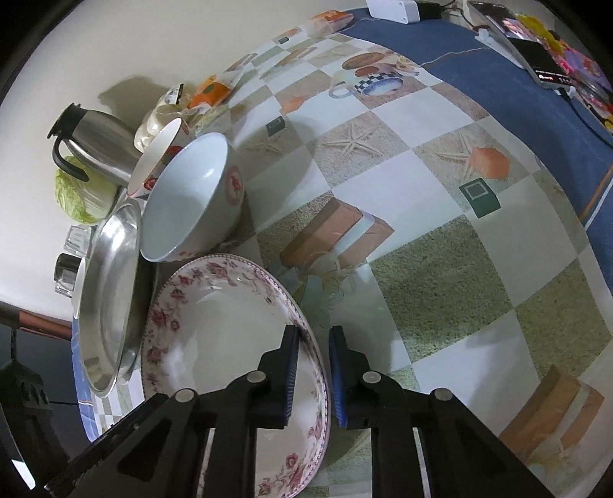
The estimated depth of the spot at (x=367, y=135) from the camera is 0.157 m.
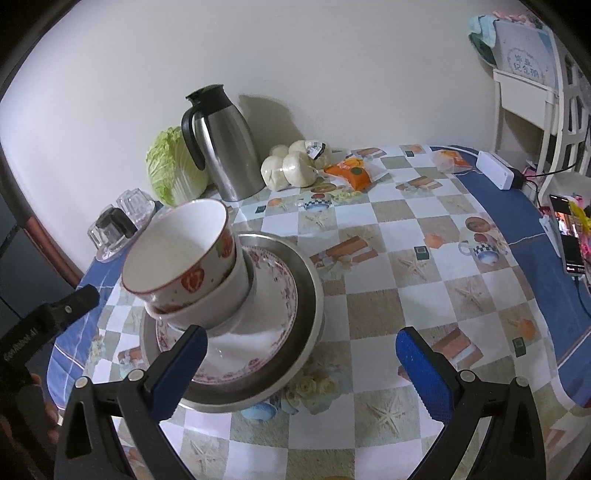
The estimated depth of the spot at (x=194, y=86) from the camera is 0.405 m.
